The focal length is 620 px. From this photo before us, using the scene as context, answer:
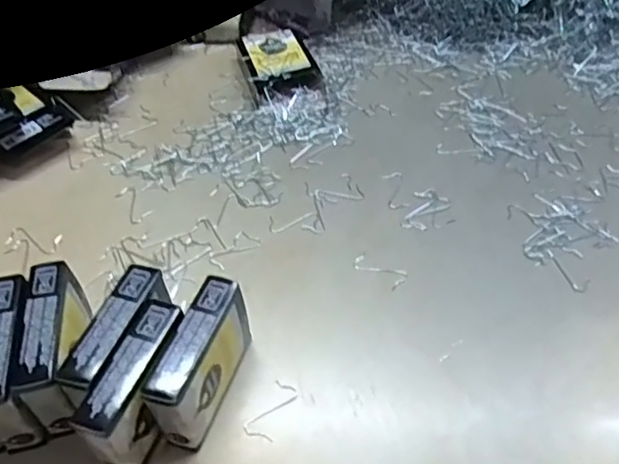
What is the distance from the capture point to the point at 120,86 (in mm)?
529

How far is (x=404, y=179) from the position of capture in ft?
1.478

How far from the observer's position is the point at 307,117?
1.621 feet

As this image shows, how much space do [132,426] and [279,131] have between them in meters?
0.266

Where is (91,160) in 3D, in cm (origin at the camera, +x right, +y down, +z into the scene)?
(-16.6, -5.4, 46.8)

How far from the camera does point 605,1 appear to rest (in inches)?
21.78

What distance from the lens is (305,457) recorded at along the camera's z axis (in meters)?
0.319

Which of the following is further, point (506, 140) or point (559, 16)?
point (559, 16)

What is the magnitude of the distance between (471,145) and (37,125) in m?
0.332

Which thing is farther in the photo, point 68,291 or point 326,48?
point 326,48

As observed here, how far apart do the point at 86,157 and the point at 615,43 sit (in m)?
0.471

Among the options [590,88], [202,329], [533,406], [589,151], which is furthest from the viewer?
[590,88]

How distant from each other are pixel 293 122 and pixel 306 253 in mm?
132

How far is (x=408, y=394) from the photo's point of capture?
1.114ft

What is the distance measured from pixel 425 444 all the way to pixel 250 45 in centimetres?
36.5

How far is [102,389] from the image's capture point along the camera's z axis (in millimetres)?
283

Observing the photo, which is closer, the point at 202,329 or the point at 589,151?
the point at 202,329

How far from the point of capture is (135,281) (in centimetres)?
32.3

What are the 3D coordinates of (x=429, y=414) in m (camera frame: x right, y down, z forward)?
(0.065, 0.098, 0.331)

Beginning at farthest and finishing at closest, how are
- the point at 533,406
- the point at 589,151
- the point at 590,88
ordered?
the point at 590,88
the point at 589,151
the point at 533,406

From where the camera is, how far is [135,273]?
0.327 meters

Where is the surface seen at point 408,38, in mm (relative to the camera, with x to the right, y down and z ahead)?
(92, -180, 574)

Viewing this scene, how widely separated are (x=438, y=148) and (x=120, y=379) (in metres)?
0.297
